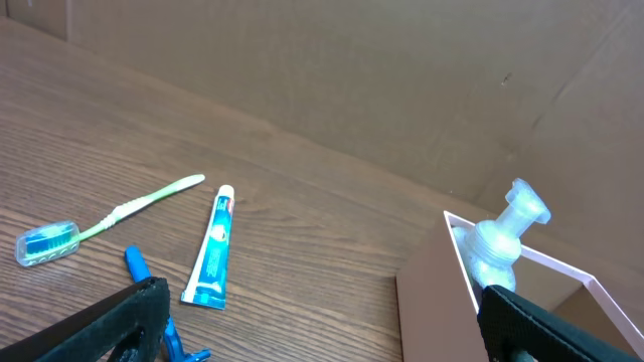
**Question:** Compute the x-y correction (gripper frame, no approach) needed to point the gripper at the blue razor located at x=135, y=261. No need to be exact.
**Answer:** left by 146 mm and down by 95 mm

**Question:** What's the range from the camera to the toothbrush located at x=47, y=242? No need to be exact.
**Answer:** 234 mm

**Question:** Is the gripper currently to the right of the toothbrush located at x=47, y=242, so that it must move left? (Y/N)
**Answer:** Y

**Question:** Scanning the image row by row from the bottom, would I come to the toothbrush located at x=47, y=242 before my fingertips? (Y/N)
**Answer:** N

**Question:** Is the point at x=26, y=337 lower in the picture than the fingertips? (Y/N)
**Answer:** Y

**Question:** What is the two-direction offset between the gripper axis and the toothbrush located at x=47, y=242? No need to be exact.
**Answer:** left by 199 mm and down by 71 mm

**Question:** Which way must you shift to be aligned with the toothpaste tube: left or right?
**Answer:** left

